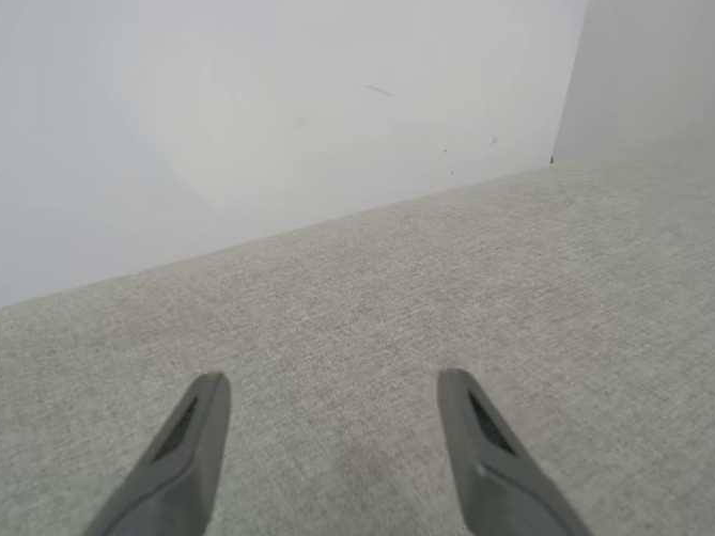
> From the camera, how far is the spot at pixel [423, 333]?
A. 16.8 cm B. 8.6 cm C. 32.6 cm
A.
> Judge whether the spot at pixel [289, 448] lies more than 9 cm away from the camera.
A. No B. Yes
B.
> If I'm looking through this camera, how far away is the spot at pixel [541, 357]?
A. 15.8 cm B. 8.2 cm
A.
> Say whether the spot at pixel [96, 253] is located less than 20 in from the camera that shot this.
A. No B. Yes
B.
